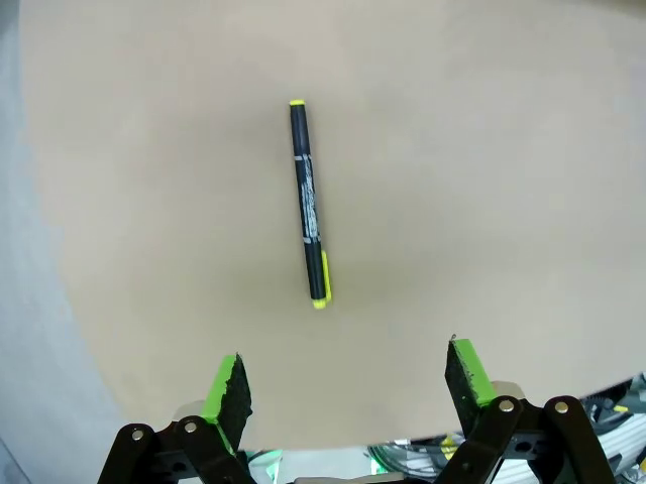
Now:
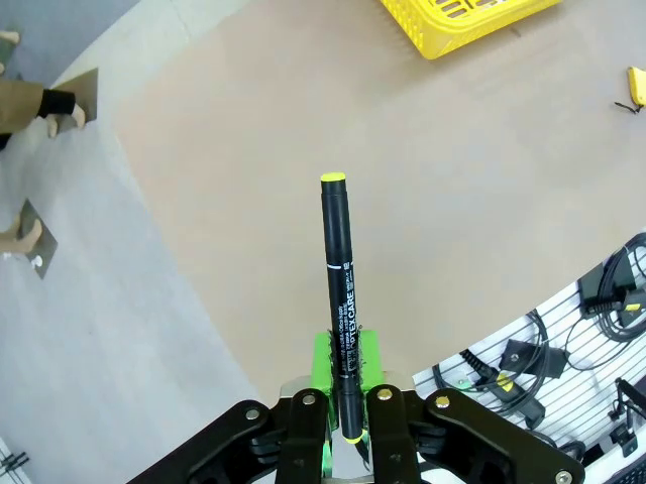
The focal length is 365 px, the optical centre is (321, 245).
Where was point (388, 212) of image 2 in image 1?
[419, 184]
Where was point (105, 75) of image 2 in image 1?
out of view
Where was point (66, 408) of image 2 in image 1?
out of view
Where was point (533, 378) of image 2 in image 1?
hidden
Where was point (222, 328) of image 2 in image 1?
[67, 277]
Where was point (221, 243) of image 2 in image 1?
[93, 133]
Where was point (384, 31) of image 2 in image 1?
out of view
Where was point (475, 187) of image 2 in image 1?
[574, 206]
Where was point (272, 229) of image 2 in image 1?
[184, 134]
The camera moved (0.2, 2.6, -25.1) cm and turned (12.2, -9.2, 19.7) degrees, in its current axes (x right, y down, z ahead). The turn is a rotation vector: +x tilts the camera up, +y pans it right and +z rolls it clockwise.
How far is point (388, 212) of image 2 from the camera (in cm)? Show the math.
Same point in image 1: (419, 184)
Lens distortion: small
Without the rotation = (419, 184) rotated by (-12.2, 9.2, -19.7) degrees = (467, 219)
Shift in x = 467 - 388 = 79 px
Pixels from centre = 467 - 321 = 146 px
Depth = (focal length * move right - pixels from centre * move ahead) / shift = (365 * 0.2 - 146 * (-25.1)) / 79 = (73 - (-3664.6)) / 79 = 3737.6 / 79 = 47.3 cm
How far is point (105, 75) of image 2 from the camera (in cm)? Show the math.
Same point in image 1: out of view, so can't triangulate
Depth by eye ≈ 143.0 cm
